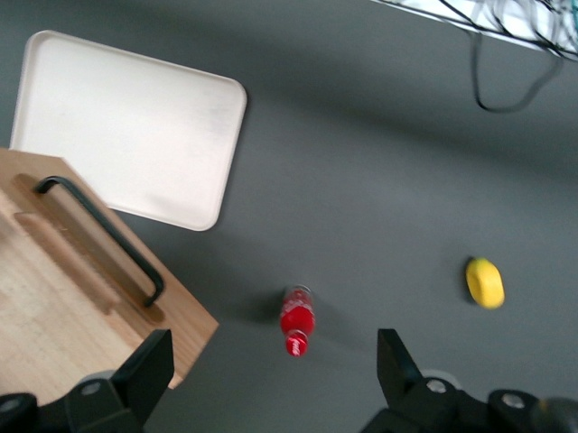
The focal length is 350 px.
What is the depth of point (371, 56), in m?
0.588
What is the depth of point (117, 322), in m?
0.322
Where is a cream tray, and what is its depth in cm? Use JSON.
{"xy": [132, 125], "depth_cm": 60.7}
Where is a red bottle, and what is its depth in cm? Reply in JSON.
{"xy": [297, 319], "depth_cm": 50.3}
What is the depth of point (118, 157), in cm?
61.3
